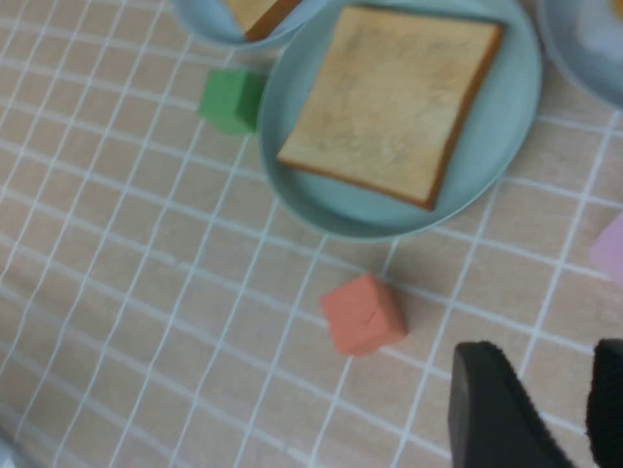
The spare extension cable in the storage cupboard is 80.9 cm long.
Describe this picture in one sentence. A wrist camera looks down at a beige tiled surface with bread slices on bluish plates, a few colored blocks, and dark gripper fingers at the lower right.
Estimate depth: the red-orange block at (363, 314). 33.6 cm
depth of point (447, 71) 37.0 cm
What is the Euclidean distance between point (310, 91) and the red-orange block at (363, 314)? 16.6 cm
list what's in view bread slices, plates, colored blocks, gripper fingers, tiled surface
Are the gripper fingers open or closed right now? The gripper fingers are open, with a gap between them.
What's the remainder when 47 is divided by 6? The remainder is 5.
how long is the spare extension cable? The spare extension cable is 80.9 cm long.
